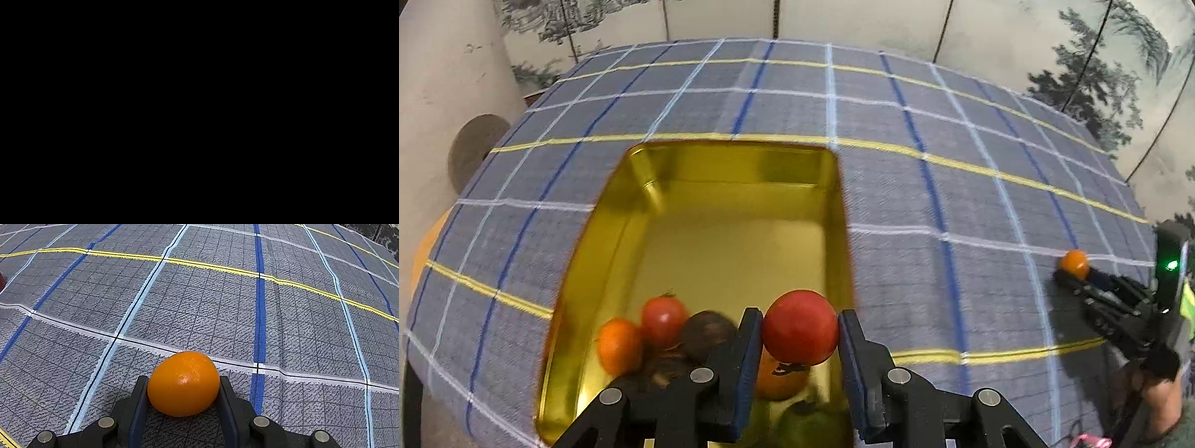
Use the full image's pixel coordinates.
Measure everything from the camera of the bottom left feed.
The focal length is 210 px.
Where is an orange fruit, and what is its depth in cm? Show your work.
Pixel: (183, 383)
Endpoints: (150, 403), (216, 368)
Span in pixels = √((216 - 150)² + (403 - 368)²) = 75 px
Real span ≈ 3.7 cm
Distance from the camera = focal length · real span / span in pixels = 210 · 3.7 / 75 = 10.4 cm
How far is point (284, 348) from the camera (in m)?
0.143
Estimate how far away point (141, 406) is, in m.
0.088
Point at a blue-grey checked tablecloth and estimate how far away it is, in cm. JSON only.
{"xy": [217, 288], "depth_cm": 18.4}
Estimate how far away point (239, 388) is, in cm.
12.5
